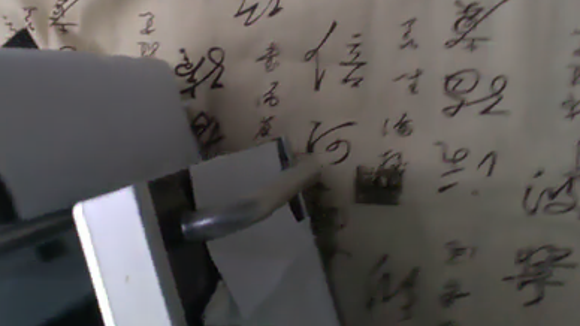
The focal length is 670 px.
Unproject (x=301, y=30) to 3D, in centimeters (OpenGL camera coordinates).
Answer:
(0.8, 9.5, -48.6)

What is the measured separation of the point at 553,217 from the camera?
468mm

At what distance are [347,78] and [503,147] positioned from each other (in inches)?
4.47

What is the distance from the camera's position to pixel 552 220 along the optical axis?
468 millimetres

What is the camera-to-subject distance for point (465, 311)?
1.616ft

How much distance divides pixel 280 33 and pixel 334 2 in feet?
0.14

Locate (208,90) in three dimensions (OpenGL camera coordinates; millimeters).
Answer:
(-62, 55, -508)

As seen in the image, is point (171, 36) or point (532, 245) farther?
point (171, 36)

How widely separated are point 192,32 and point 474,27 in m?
0.20

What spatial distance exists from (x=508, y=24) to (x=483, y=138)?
76 millimetres

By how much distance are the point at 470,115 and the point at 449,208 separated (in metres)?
0.07

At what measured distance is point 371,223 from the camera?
1.624ft

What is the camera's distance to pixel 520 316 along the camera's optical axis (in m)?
0.48

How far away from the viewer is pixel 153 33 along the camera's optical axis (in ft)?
1.67

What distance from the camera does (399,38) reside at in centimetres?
47.2

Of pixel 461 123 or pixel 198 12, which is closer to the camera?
pixel 461 123

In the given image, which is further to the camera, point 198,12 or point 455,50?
point 198,12

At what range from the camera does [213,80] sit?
50.6 centimetres

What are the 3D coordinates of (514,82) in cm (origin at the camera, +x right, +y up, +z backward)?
(14.7, 5.3, -46.0)

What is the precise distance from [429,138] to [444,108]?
0.02m

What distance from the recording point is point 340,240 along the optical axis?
50.2 cm
